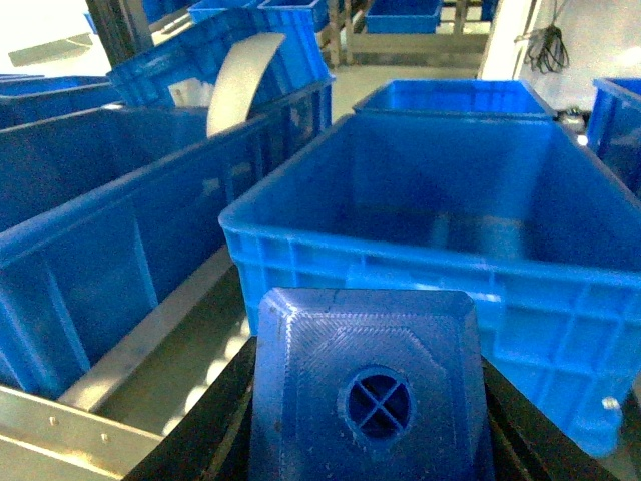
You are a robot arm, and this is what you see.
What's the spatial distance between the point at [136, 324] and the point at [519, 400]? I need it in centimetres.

Somewhere around 44.9 cm.

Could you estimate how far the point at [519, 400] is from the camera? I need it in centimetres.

Estimated at 7.5 cm.

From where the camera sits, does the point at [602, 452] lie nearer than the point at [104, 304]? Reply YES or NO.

YES

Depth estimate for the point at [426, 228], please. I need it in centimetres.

Its depth is about 65.6 cm.

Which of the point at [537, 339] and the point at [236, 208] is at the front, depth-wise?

Going with the point at [537, 339].

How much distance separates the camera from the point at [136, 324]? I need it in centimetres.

About 44.6 cm.

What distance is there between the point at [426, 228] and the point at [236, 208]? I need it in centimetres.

I get 39.9 cm.

